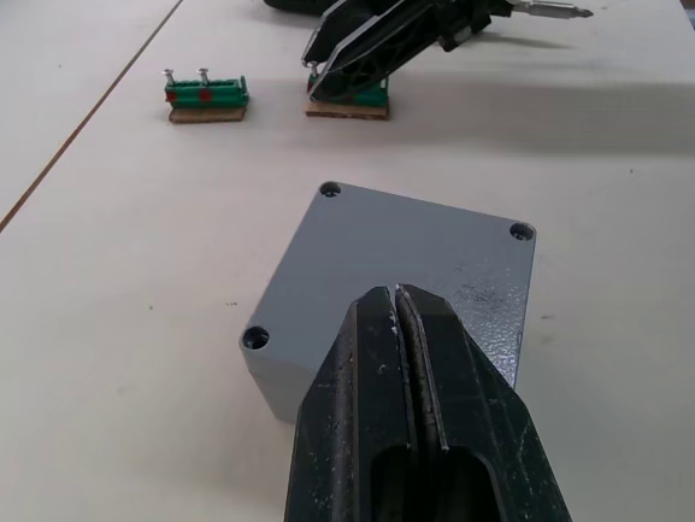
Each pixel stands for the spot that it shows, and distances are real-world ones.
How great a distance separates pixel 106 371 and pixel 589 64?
34.7 cm

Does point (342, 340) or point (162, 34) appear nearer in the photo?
point (342, 340)

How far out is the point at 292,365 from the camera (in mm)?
129

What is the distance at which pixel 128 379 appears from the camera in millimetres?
187

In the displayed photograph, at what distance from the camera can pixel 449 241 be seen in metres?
0.155

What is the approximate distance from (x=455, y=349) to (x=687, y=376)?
16.8 cm

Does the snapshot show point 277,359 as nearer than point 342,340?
No

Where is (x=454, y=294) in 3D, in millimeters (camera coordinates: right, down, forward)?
(32, 10, 142)

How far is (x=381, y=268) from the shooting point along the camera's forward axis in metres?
0.149

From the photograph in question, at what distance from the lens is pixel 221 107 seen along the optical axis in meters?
0.284

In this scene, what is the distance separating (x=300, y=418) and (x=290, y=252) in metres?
0.094

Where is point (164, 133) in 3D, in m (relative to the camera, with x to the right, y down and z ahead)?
(-0.110, -0.077, 0.283)

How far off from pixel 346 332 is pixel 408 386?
0.048ft

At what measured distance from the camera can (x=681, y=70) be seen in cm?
32.1

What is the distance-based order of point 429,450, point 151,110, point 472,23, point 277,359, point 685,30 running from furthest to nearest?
point 685,30, point 151,110, point 472,23, point 277,359, point 429,450

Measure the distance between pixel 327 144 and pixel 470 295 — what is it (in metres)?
0.157

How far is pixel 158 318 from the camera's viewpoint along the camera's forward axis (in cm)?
20.4

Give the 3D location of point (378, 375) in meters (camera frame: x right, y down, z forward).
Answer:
(0.004, 0.016, 0.066)

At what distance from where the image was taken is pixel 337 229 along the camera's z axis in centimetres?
15.9

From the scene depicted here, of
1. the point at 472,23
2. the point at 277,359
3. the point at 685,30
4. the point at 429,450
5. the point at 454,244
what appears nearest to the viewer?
the point at 429,450

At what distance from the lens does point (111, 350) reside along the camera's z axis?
19.6cm

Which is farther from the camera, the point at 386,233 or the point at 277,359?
the point at 386,233
